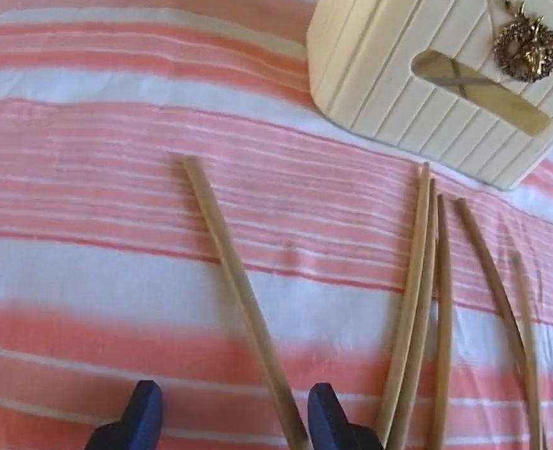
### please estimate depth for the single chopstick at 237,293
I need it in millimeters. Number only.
139

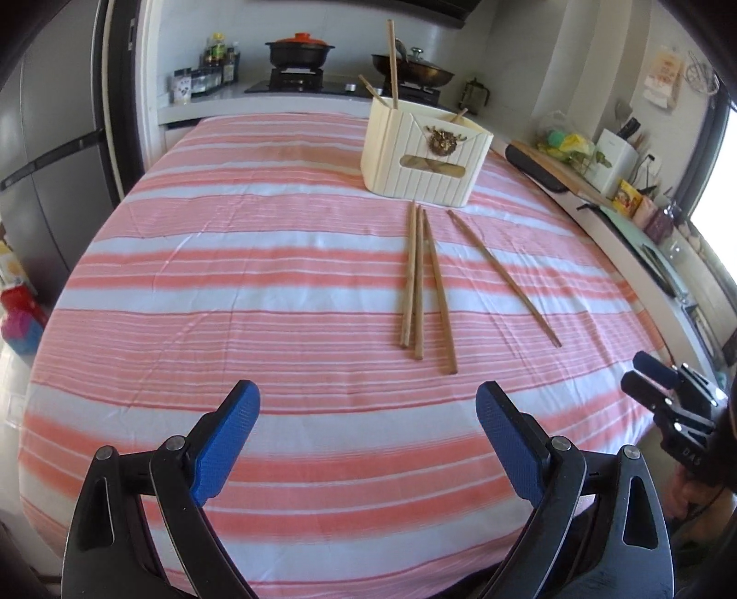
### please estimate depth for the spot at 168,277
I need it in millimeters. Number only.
214

